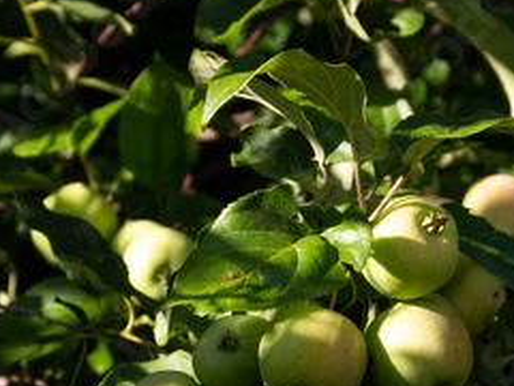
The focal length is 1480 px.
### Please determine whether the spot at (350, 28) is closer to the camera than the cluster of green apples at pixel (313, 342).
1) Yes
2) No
2

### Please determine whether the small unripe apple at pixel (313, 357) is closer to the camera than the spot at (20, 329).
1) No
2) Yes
2

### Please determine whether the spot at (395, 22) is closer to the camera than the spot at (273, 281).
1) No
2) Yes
1

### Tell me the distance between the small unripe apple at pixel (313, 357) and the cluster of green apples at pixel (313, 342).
7 mm

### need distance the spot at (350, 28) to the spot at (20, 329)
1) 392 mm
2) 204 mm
2

